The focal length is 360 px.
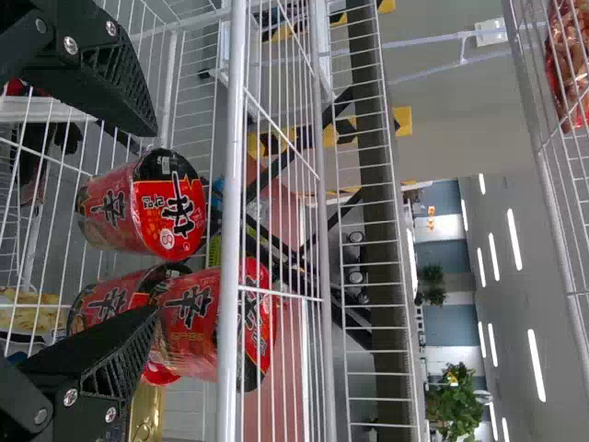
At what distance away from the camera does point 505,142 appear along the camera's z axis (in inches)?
69.52

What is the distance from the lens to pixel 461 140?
1745 mm

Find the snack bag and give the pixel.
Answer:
(571,69)
